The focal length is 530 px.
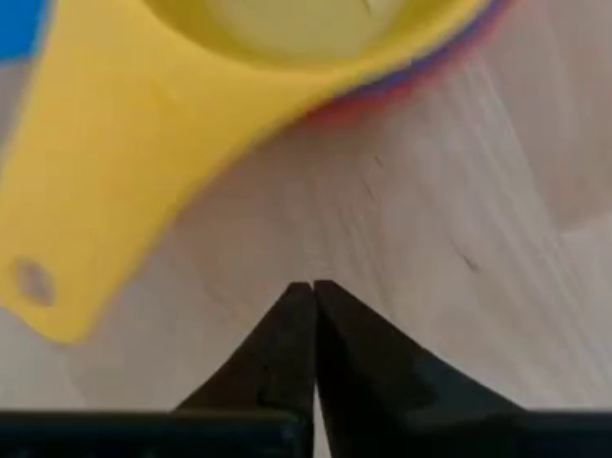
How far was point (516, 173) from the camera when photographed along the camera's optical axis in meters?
0.14

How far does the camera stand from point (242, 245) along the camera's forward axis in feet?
0.48

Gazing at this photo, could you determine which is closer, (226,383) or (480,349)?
(226,383)

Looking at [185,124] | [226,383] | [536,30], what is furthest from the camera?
[536,30]

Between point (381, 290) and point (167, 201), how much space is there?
0.246 ft

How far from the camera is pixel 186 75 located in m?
0.08

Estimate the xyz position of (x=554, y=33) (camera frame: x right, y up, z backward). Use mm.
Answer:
(63, 50, -139)

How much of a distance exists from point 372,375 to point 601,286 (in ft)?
0.33

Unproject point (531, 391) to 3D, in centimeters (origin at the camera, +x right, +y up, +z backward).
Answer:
(5.8, -4.2, -14.5)

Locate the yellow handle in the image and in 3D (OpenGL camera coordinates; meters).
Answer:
(61, 243), at (-0.044, -0.003, -0.091)

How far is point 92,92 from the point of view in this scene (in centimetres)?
8.4

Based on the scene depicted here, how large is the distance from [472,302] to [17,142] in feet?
0.38

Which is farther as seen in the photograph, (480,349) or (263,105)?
(480,349)

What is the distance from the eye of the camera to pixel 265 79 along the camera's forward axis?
0.272 feet

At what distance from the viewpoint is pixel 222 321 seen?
14.9 cm

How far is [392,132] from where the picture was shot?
0.468ft

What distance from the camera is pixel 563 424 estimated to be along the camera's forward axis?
0.04 metres

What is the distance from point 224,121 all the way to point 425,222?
0.247 feet
